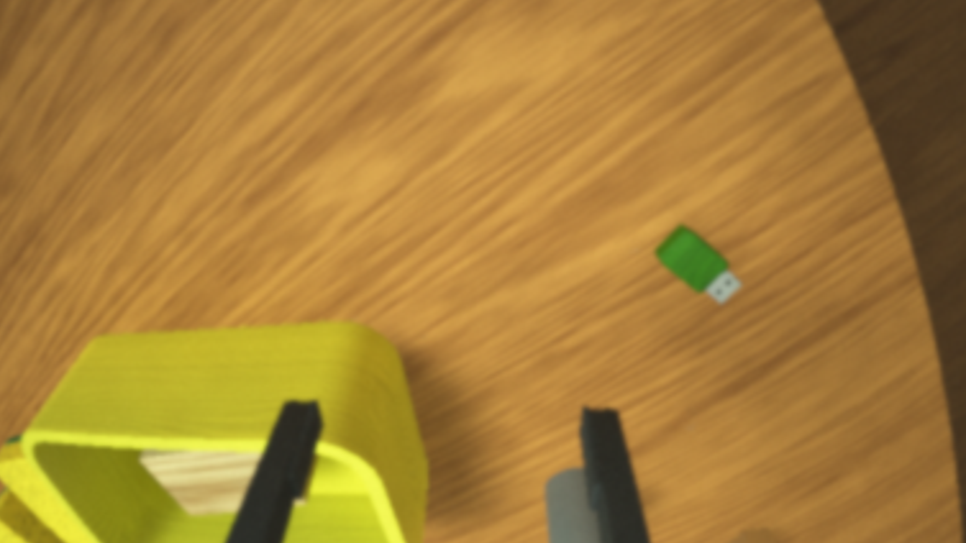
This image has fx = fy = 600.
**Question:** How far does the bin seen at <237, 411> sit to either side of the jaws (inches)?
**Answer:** left 3.2in

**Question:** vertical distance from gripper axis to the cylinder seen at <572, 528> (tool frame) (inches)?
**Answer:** down 5.4in

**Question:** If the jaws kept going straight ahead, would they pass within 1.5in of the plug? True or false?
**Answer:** false

